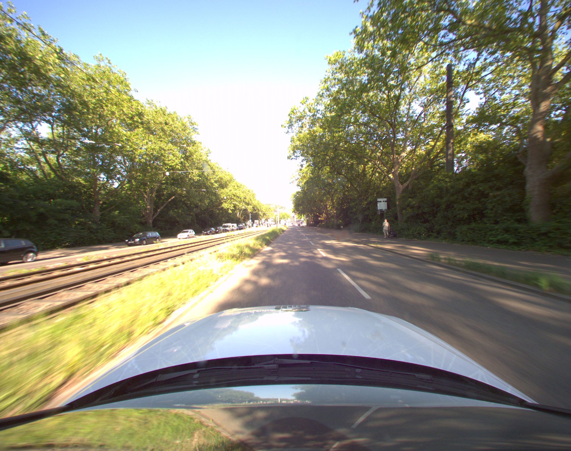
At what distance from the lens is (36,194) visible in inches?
744

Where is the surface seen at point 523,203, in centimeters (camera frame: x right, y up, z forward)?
(991, 89, 906)

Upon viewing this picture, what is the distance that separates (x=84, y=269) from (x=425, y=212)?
20.7 m

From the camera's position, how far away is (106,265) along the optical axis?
8.39m

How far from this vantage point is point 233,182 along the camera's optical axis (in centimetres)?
6032

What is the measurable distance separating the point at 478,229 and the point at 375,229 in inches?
528

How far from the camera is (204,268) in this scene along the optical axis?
6313 mm

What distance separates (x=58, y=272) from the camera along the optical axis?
7.93m

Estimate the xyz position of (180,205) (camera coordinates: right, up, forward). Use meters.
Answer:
(-22.16, 3.71, 43.38)

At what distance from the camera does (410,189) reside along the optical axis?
1986 centimetres

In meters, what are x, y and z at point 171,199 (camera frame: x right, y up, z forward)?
(-22.05, 4.63, 39.83)

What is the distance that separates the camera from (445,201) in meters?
13.4

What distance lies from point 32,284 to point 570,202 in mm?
17975

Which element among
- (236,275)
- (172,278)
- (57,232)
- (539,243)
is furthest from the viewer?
(57,232)

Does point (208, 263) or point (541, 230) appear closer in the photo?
point (208, 263)

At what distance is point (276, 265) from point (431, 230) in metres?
13.5

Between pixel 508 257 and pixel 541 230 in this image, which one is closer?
pixel 508 257

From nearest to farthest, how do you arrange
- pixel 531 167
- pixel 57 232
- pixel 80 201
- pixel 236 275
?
1. pixel 236 275
2. pixel 531 167
3. pixel 57 232
4. pixel 80 201

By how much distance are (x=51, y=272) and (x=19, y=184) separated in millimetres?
18337

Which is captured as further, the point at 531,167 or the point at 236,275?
the point at 531,167

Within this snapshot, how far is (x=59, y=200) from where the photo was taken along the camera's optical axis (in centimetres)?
1906

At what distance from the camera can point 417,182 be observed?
19304mm

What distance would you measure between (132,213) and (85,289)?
93.3 ft
